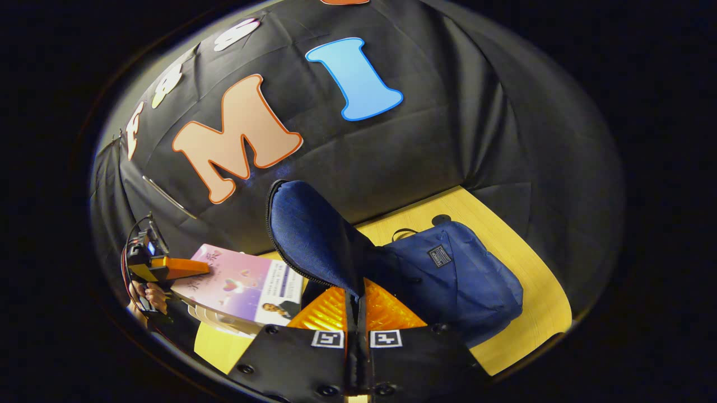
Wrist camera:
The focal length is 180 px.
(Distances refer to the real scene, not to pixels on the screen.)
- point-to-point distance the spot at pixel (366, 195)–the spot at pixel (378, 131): 193 mm.
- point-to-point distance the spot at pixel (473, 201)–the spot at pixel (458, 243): 193 mm.
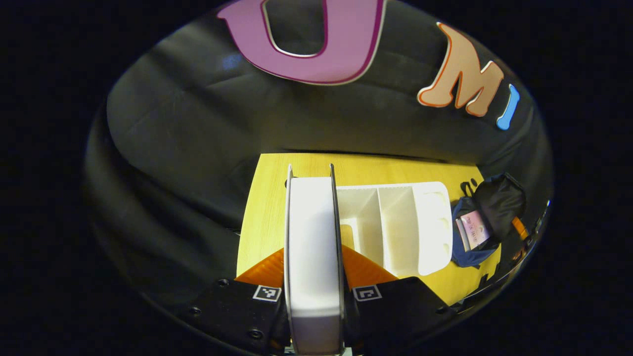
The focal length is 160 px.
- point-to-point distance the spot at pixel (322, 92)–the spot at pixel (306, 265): 358 mm.
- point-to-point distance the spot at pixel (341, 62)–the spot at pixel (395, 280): 362 mm.
